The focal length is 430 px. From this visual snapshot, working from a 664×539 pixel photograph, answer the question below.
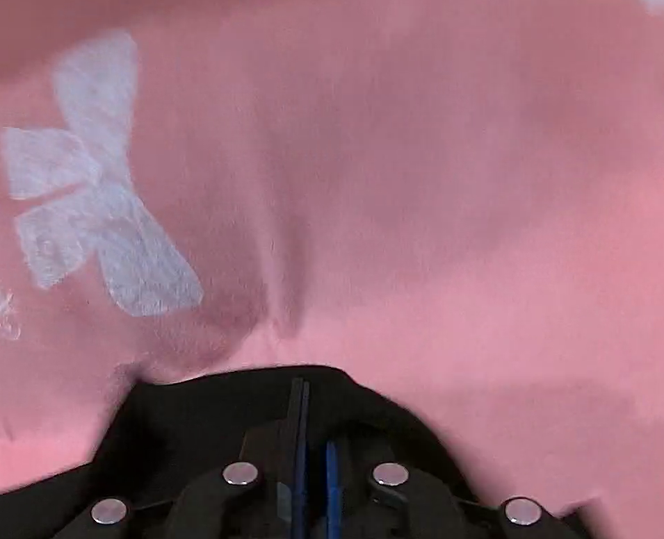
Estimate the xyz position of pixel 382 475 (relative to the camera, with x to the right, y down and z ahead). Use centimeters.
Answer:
(1.1, 4.3, 8.1)

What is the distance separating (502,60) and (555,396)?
0.252m

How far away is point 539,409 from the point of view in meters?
0.225

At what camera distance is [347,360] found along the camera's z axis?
0.324 meters

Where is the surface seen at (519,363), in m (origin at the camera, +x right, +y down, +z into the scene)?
(0.122, 0.060, 0.253)

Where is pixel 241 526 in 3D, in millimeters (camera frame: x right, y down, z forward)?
(-17, 49, 70)

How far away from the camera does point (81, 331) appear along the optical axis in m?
0.411

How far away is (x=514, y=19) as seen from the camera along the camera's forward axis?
0.282m

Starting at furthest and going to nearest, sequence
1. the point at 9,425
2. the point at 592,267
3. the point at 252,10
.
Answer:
the point at 9,425, the point at 252,10, the point at 592,267

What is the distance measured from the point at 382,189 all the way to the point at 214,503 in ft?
0.945

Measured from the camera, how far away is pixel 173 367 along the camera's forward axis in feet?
1.363

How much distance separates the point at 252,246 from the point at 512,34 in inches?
11.19

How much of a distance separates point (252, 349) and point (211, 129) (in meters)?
0.201

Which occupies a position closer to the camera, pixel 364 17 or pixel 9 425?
pixel 364 17

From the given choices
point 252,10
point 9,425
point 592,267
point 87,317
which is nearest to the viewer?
point 592,267

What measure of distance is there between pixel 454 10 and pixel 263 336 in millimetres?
330

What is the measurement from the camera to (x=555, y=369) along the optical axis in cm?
23.6

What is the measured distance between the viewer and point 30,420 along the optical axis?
18.18 inches

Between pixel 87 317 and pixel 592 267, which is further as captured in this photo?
pixel 87 317

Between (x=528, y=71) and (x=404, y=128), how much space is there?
117 mm

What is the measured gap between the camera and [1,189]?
14.72 inches

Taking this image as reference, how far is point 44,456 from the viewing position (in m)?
0.436
